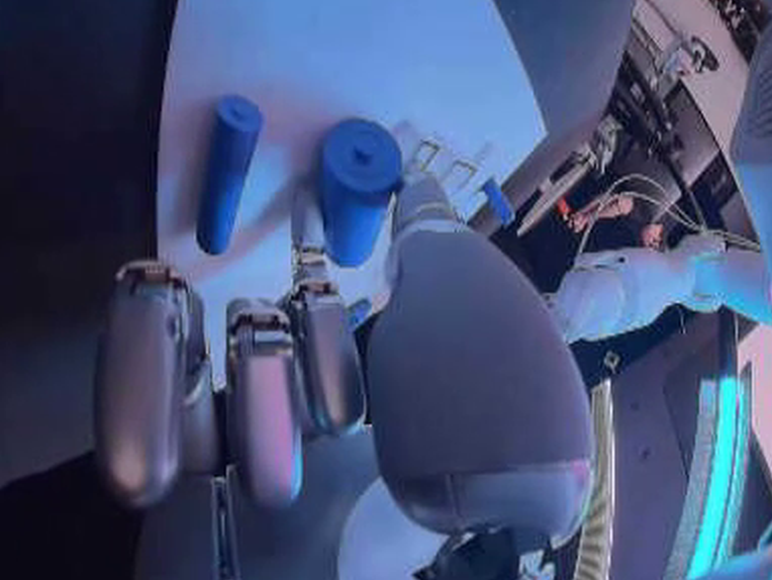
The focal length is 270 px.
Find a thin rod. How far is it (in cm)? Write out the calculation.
Pixel: (227, 174)
Edges: (212, 255), (241, 98)
Span in the image = √((241 - 212)² + (255 - 98)²) = 160 px
True span ≈ 4.9 cm
Depth = focal length × true span / span in the image = 270 × 4.9 / 160 = 8.3 cm
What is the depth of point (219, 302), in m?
0.16
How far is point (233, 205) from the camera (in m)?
0.09
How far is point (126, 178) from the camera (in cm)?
7.0
